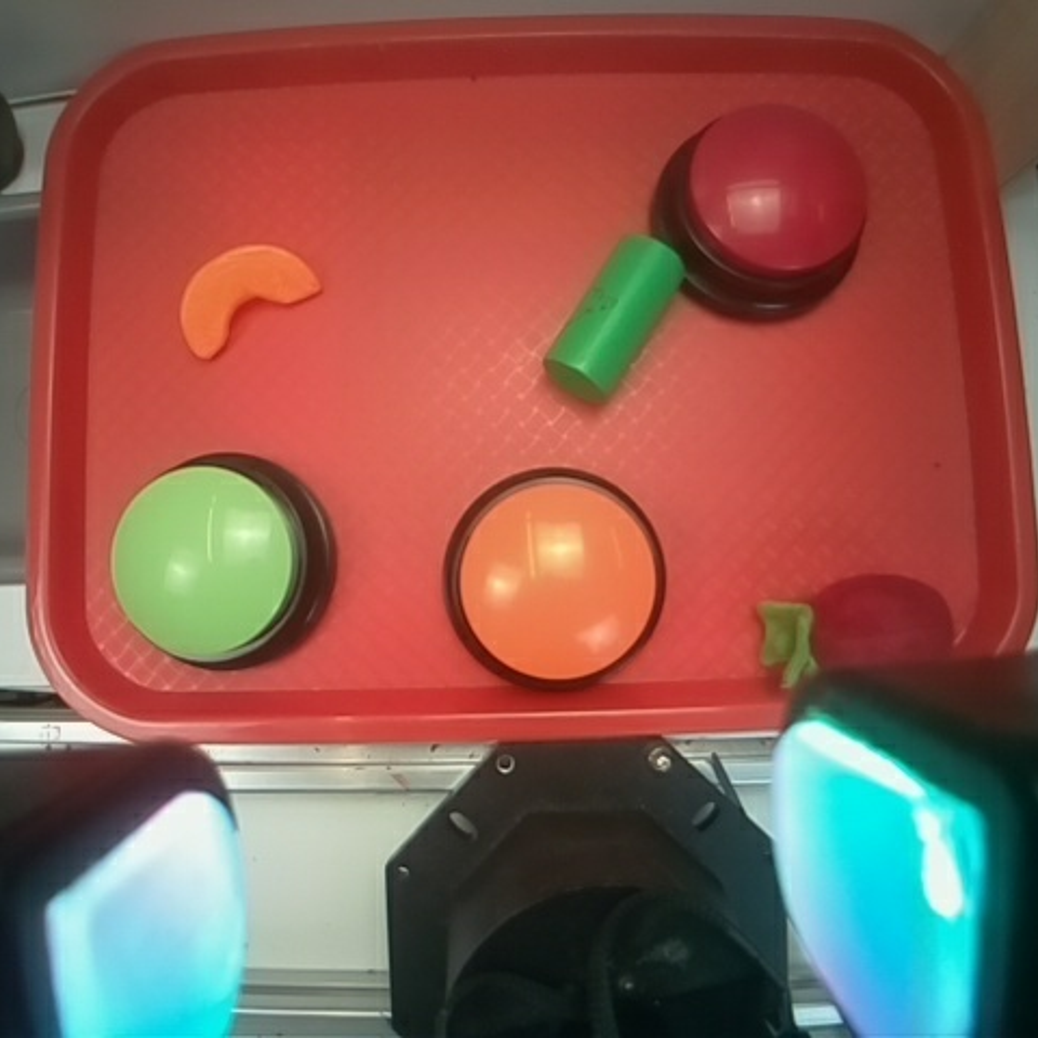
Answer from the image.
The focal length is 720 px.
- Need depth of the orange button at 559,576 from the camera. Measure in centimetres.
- 26.0 cm or so.
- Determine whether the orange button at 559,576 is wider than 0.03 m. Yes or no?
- Yes.
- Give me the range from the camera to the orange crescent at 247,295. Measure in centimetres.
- Close to 29.8 cm.
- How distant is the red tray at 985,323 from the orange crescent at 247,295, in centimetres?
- The distance is about 31.6 cm.
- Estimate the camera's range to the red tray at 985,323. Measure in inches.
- 11.6 in from the camera.
